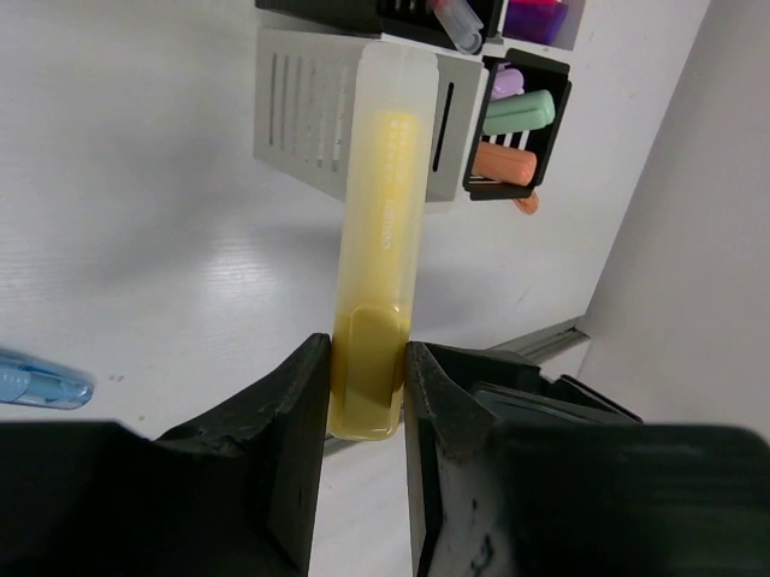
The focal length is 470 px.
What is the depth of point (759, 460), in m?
0.032
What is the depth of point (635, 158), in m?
0.668
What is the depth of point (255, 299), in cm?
34.4
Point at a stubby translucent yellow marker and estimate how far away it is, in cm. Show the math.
Position in the image: (397, 83)
Edge pixels: (361, 438), (400, 46)
Size in pixels = √((400 - 361)² + (438 - 46)²) = 394 px
True size ≈ 11.3 cm
Depth = focal length × true size / size in pixels = 470 × 11.3 / 394 = 13.5 cm
